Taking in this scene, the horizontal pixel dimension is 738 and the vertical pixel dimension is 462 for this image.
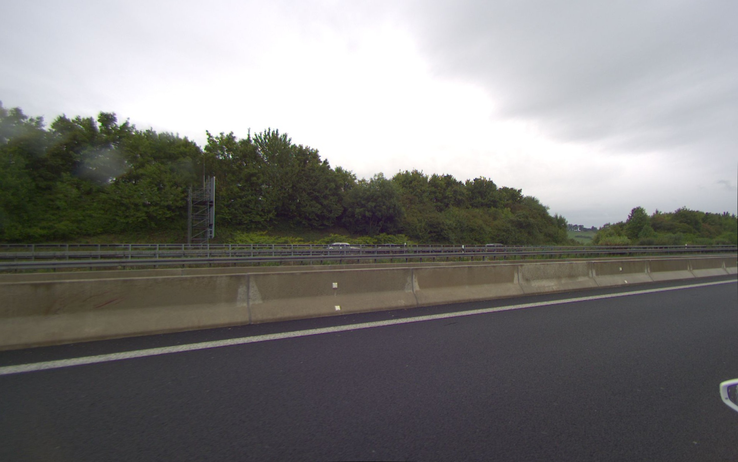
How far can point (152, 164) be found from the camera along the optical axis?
38.1 metres

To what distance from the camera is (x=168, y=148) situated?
41212mm

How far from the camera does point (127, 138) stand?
37.6 metres

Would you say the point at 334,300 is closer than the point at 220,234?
Yes

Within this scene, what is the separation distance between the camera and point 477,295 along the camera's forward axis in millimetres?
9068

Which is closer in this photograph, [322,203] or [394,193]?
[322,203]

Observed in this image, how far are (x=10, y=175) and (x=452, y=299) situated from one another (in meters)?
40.6

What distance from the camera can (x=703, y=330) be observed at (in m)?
6.31

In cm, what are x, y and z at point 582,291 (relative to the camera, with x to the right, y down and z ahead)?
(592, 156, 1065)

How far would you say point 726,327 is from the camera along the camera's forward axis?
6.50 metres

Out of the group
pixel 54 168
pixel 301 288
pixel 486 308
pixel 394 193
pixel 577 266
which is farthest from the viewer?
pixel 394 193

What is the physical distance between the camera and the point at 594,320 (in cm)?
675

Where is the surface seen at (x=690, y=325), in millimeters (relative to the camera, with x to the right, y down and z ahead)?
(5500, 1515, 6532)

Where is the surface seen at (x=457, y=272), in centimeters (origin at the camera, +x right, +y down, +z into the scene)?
(202, 87, 894)

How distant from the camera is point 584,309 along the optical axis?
787 centimetres

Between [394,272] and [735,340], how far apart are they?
18.1ft

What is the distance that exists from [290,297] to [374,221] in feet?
147

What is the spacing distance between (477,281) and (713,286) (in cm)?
862

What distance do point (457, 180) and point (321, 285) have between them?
215 feet

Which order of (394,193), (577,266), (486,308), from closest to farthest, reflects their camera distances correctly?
(486,308) < (577,266) < (394,193)

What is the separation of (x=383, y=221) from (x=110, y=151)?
105 ft

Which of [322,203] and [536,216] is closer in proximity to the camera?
[322,203]

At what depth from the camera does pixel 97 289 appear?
542 centimetres
